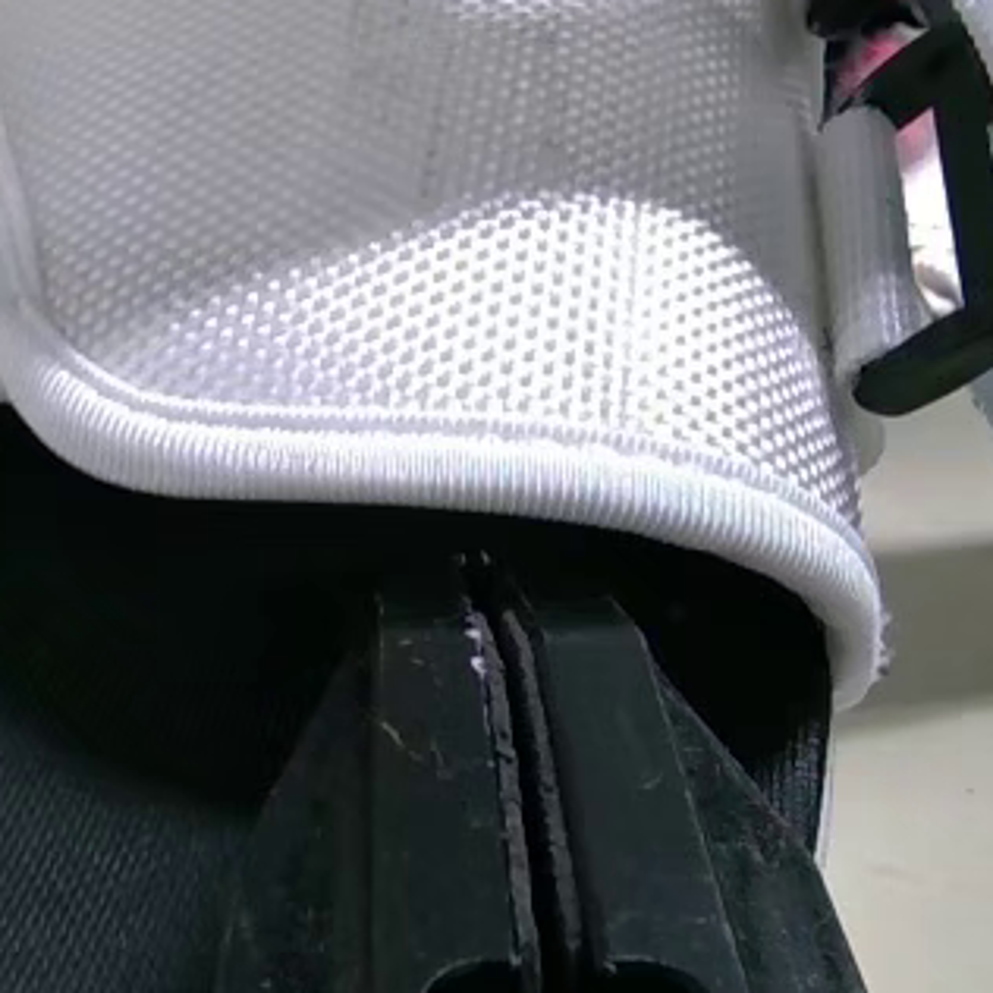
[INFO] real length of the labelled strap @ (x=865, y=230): 2.0 cm
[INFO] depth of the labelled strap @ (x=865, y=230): 9.7 cm
